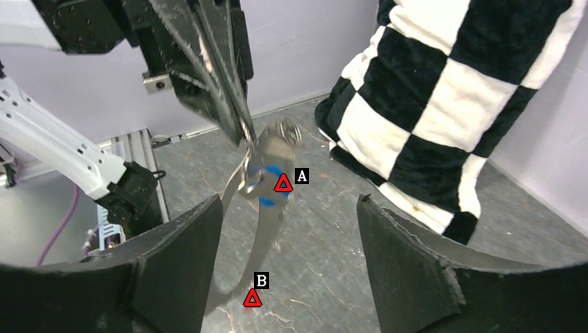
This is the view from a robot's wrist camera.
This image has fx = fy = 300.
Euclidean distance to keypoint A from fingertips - 36 mm
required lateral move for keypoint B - left
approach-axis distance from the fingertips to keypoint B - 64 mm
